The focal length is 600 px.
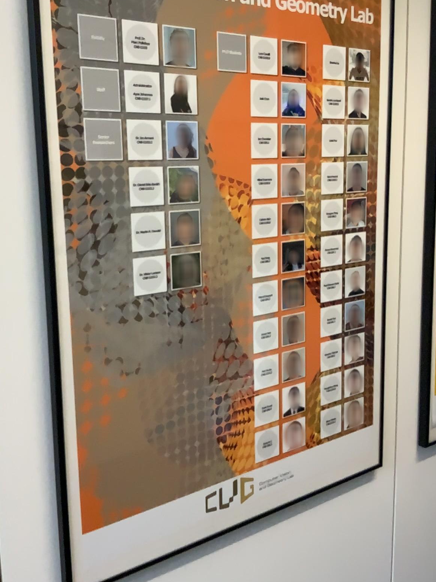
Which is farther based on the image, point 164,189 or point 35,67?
point 164,189

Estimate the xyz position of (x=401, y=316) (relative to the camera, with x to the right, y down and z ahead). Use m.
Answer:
(0.51, 0.07, 1.70)

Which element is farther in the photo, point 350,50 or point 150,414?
point 350,50

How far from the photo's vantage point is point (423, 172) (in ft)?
5.47

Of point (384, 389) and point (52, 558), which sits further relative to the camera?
point (384, 389)

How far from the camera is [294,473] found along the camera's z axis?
1.52 metres

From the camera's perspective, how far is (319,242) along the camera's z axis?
145 cm

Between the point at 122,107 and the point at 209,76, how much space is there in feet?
0.68

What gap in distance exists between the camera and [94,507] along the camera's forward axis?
1.21 m

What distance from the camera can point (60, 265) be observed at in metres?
1.08

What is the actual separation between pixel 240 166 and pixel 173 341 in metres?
0.40

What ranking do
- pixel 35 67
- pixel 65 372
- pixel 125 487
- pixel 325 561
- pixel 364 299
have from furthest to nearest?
pixel 325 561 → pixel 364 299 → pixel 125 487 → pixel 65 372 → pixel 35 67

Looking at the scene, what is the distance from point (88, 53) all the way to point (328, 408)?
1.01 metres

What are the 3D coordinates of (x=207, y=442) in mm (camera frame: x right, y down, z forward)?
(-25, 333, 1350)

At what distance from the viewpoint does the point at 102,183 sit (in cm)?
111

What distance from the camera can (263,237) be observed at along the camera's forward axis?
1342 mm

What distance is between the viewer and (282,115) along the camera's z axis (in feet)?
4.36

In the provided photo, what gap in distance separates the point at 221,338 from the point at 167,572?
0.53m

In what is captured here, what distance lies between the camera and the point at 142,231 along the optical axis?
1174mm

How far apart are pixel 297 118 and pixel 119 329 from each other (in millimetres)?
619

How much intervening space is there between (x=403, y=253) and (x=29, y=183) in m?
1.05

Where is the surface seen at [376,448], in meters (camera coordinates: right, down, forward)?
(0.44, 0.44, 1.72)

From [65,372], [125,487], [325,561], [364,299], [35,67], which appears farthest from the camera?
[325,561]
